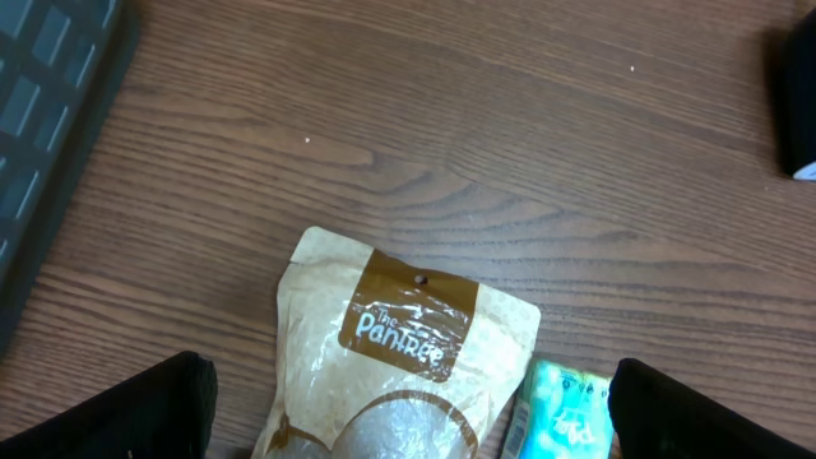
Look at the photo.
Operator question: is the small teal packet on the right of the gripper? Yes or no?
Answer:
yes
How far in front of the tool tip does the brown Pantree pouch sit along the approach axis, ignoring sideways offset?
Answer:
about 4.3 inches
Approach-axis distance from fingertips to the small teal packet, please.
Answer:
about 3.4 inches
